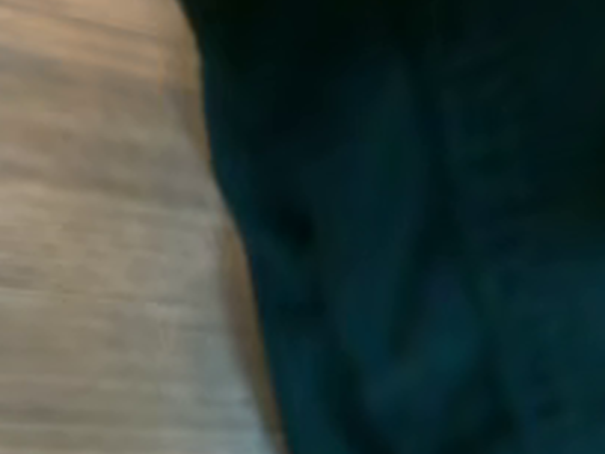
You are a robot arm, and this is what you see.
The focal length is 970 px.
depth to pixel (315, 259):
0.147 m
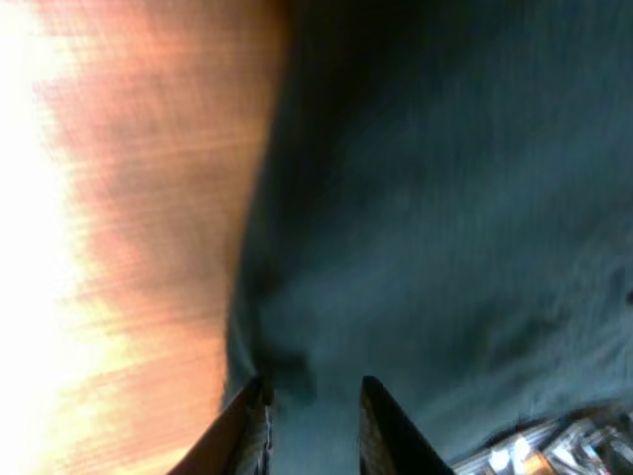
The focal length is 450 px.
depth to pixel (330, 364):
0.161 m
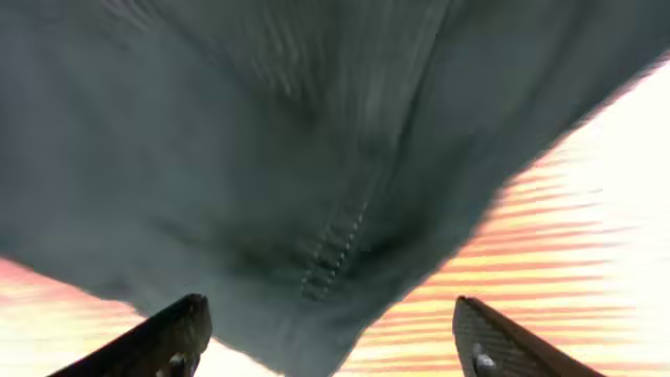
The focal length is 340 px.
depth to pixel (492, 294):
0.144 m
